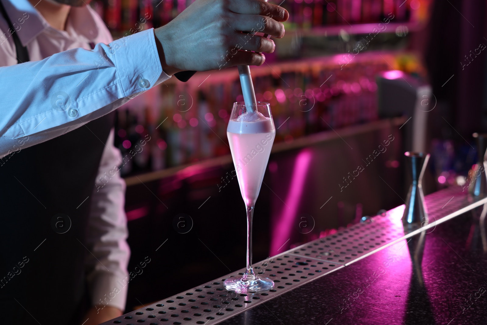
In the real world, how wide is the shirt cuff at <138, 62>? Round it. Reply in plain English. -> Close to 0.07 meters.
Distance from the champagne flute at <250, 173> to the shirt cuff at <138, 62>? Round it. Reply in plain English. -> approx 0.20 meters
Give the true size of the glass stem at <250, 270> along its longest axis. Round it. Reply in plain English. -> around 0.09 meters
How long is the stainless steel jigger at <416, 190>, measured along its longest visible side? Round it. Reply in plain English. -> Roughly 0.11 meters at its longest.
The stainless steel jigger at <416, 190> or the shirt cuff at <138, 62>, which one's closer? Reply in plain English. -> The shirt cuff, I think.
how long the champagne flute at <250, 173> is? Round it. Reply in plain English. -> Roughly 0.23 meters at its longest.
